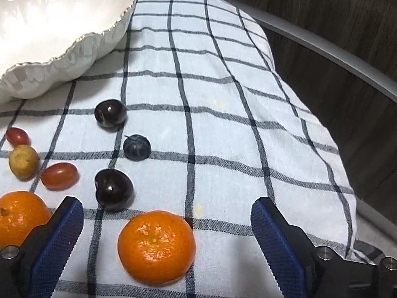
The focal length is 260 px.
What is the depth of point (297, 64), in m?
0.511
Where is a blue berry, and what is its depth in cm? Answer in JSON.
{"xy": [137, 147], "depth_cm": 19.6}
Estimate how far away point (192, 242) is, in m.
0.132
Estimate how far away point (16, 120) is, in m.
0.233
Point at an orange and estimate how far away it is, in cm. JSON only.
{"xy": [156, 248], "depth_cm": 12.3}
